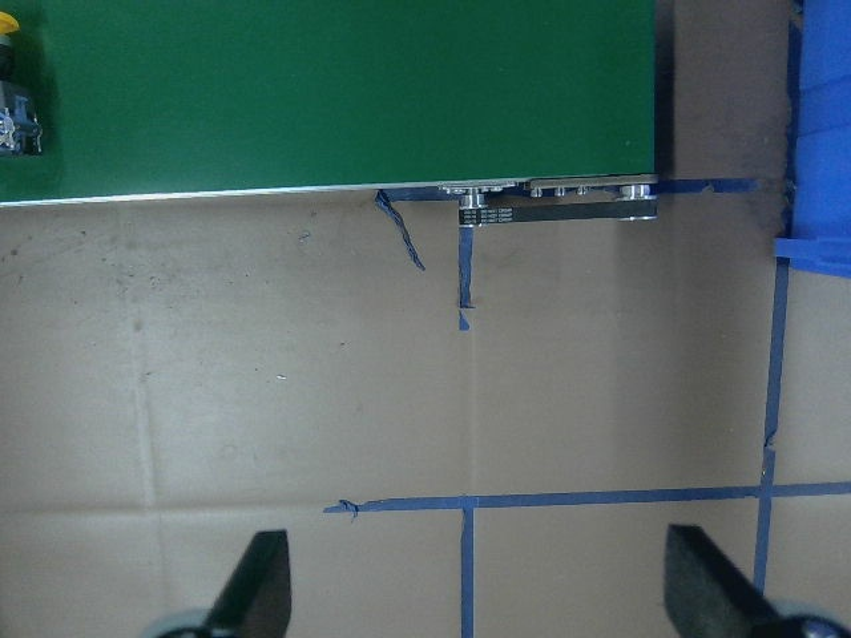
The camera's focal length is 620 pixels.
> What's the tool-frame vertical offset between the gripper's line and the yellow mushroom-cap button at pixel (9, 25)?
8.1 in up.
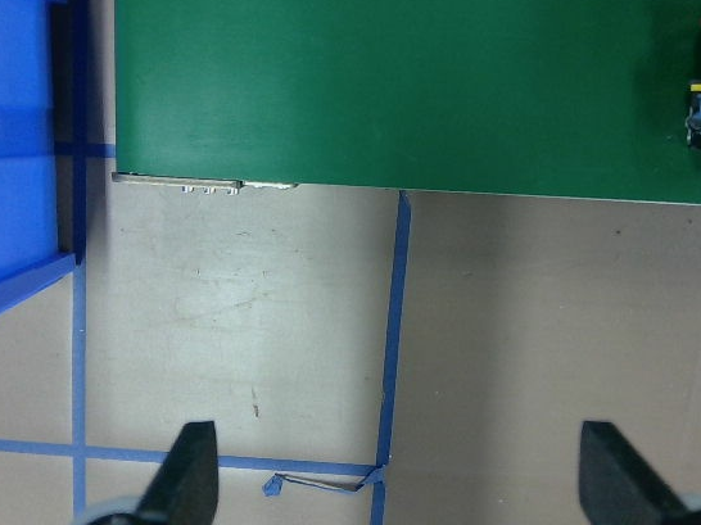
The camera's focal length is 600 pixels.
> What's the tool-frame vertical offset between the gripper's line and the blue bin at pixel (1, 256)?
0.5 in up.
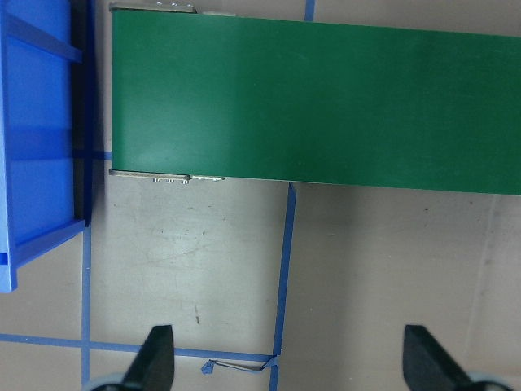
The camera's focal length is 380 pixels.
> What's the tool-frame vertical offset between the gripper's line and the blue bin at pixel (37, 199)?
1.3 in up.
